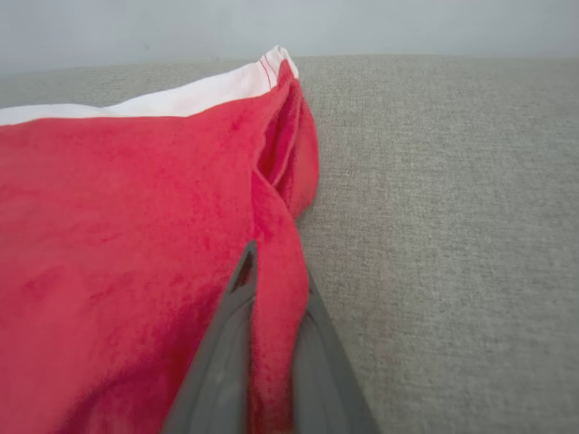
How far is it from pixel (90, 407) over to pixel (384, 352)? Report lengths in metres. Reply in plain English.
Measured in 3D, the distance from pixel (90, 407) to pixel (384, 352) is 0.079 m.
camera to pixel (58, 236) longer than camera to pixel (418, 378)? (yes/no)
yes
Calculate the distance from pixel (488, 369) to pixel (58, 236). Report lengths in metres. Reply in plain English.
The real-world distance between pixel (488, 369) and pixel (58, 236) is approximately 0.142 m.
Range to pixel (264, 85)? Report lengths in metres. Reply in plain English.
Pixel (264, 85) is at a depth of 0.143 m.
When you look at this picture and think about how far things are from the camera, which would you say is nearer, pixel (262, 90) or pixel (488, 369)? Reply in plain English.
Depth-wise, of pixel (262, 90) and pixel (488, 369), the nearer is pixel (488, 369).
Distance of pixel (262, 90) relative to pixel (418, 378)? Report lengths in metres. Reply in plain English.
The segment joining pixel (418, 378) and pixel (262, 90) has a length of 0.130 m.
